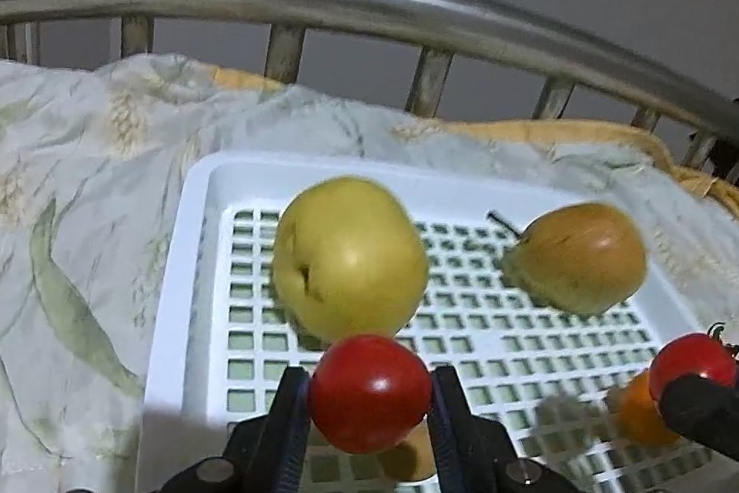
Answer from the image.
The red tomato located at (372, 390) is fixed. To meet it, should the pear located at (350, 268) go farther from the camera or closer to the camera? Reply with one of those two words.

Closer

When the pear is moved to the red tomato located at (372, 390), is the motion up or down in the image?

Down

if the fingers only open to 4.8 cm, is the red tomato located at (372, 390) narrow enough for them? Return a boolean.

True

